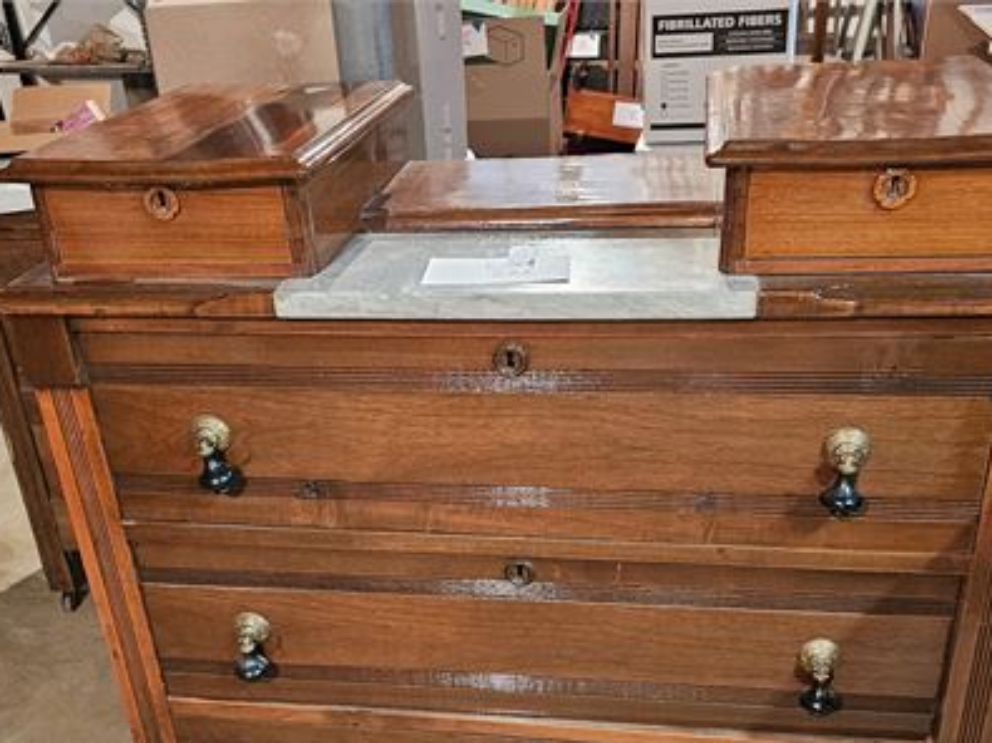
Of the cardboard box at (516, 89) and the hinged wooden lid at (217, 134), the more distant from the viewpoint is the cardboard box.
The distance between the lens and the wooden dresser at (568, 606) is 1.63 m.
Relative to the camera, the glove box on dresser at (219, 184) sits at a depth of 1.47 m.
